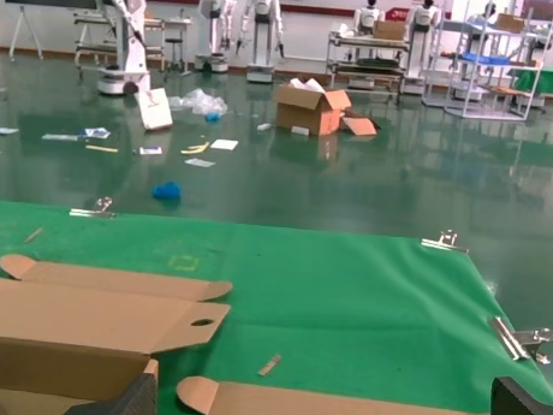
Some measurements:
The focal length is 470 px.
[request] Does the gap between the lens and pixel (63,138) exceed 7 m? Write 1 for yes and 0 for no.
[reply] 0
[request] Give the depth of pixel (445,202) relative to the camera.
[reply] 3.06 m
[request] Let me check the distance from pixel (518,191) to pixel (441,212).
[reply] 0.82 m
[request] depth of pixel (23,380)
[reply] 0.44 m
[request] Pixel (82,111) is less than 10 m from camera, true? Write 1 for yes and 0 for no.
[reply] 1
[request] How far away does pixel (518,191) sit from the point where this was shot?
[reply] 3.30 m
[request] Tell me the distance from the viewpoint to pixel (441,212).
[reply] 2.91 m
